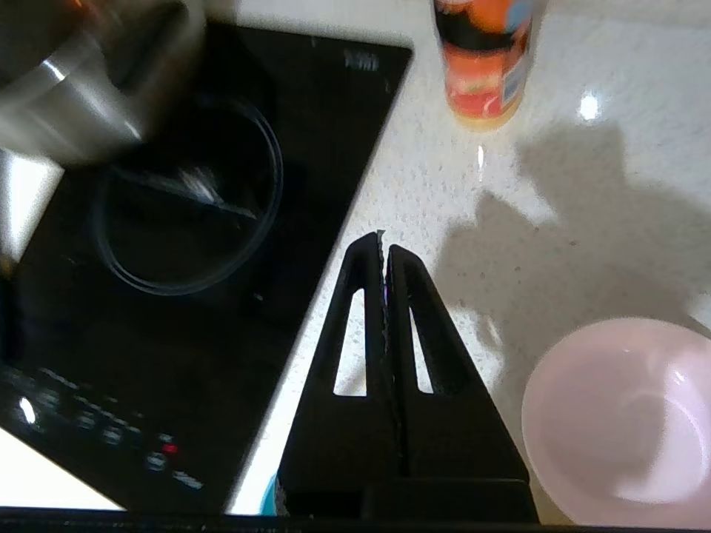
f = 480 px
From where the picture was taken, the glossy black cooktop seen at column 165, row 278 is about 0.401 meters away.
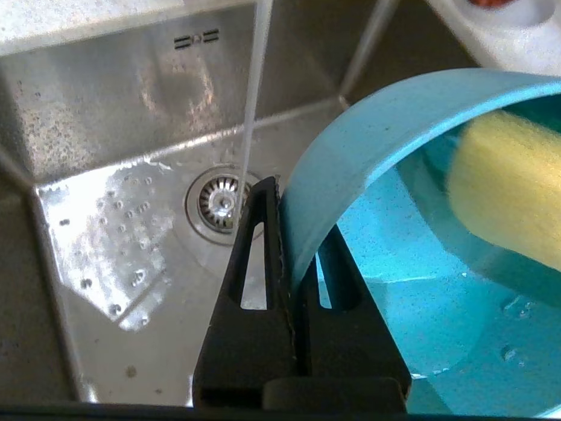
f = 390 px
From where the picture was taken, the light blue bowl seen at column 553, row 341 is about 0.143 meters away.
